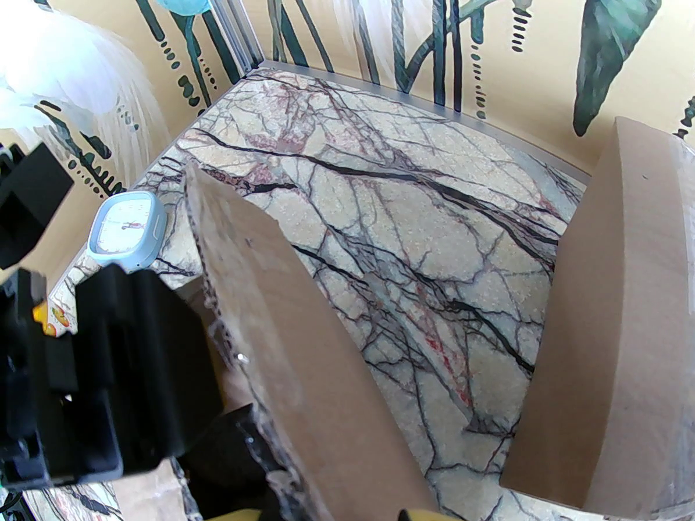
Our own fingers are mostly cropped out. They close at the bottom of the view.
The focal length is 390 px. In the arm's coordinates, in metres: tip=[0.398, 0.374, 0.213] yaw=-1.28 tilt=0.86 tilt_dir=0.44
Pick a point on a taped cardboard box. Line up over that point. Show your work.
Taped cardboard box: at (631, 428)
Spot straight below the gripper: (385, 460)
Offset right in the image ≈ 0.114 m
Offset up in the image ≈ 0.004 m
Image right, in the arm's axes = (cos(yaw), sin(yaw)) = (cos(-1.28), sin(-1.28)) = (0.287, -0.958)
Image up, in the arm's axes = (-sin(yaw), cos(yaw)) = (0.958, 0.287)
Move = offset right · image right + offset up · image up = 0.114 · (0.287, -0.958) + 0.004 · (0.958, 0.287) = (0.037, -0.108) m
Goal = tip + move = (0.398, 0.374) + (0.037, -0.108) = (0.435, 0.266) m
Length of the move = √(0.037² + (-0.108)²) = 0.114 m
Lined up before the move (within 0.02 m)? 0.114 ≥ 0.02, so no
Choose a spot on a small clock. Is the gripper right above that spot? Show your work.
Small clock: at (128, 232)
Spot straight below the gripper: (385, 460)
Offset right in the image ≈ -0.274 m
Offset up in the image ≈ 0.229 m
Image right, in the arm's axes = (cos(yaw), sin(yaw)) = (cos(-1.28), sin(-1.28)) = (0.287, -0.958)
Image up, in the arm's axes = (-sin(yaw), cos(yaw)) = (0.958, 0.287)
Move = offset right · image right + offset up · image up = -0.274 · (0.287, -0.958) + 0.229 · (0.958, 0.287) = (0.141, 0.328) m
Goal = tip + move = (0.398, 0.374) + (0.141, 0.328) = (0.539, 0.702) m
Length of the move = √(0.141² + 0.328²) = 0.357 m
Lined up (within 0.02 m)? 0.357 ≥ 0.02, so no
